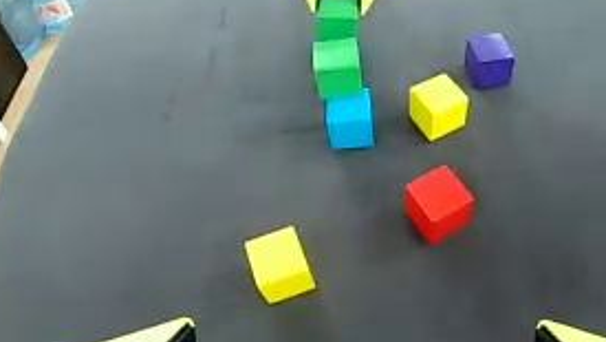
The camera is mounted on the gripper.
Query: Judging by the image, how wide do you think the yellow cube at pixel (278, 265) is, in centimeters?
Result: 3.4 centimeters.
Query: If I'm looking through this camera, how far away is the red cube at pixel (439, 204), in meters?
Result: 0.268 meters.
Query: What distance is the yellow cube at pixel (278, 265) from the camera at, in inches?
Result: 9.8 inches.
